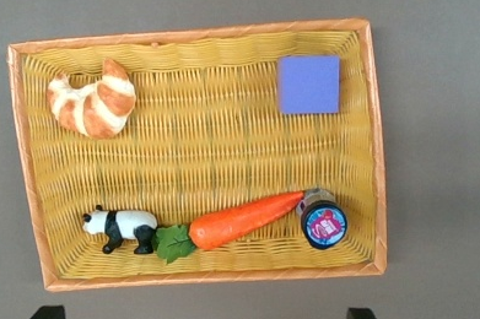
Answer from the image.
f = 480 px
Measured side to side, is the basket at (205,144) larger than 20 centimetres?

Yes

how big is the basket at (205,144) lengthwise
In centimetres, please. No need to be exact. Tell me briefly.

In real life, the basket at (205,144) is about 40 centimetres long.

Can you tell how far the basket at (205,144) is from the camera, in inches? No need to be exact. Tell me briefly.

The distance between the lens and the basket at (205,144) is 23 inches.

